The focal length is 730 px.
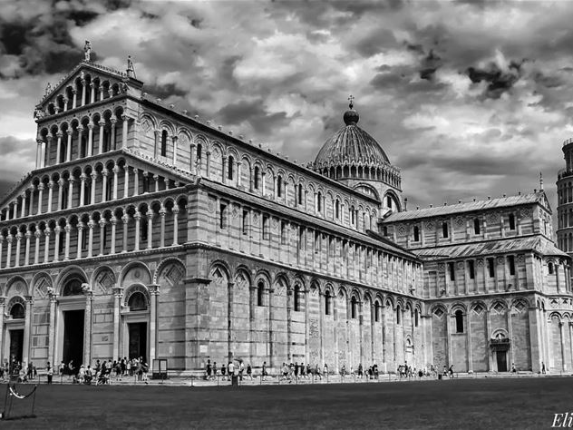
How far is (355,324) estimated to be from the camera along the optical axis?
212 ft

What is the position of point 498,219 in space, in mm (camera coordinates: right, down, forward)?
(23245, 449, 79438)

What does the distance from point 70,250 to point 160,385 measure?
643 inches

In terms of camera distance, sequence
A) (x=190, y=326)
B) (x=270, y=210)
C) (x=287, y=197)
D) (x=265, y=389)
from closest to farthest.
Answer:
(x=265, y=389), (x=190, y=326), (x=270, y=210), (x=287, y=197)

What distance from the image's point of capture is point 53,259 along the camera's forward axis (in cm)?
5443

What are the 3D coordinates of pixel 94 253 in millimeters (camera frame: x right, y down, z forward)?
(-13734, 2761, 52225)

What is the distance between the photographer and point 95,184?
5317cm

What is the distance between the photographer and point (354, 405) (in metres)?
24.5

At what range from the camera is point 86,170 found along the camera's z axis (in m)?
53.8

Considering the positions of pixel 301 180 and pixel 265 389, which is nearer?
pixel 265 389

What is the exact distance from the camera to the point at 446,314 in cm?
7702

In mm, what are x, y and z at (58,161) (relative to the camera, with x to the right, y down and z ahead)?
(-17518, -4145, 56059)

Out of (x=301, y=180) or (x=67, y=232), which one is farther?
(x=301, y=180)

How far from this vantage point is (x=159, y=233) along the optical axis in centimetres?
4934

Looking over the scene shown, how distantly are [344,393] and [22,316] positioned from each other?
105ft

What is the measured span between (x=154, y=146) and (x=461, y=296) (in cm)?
3801

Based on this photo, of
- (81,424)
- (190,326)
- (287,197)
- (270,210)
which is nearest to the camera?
(81,424)

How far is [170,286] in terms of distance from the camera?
4780cm

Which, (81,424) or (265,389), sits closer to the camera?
(81,424)

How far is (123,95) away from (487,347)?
4434 cm

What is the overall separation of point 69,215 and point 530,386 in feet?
112

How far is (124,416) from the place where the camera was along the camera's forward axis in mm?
20643

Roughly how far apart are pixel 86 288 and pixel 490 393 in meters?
29.7
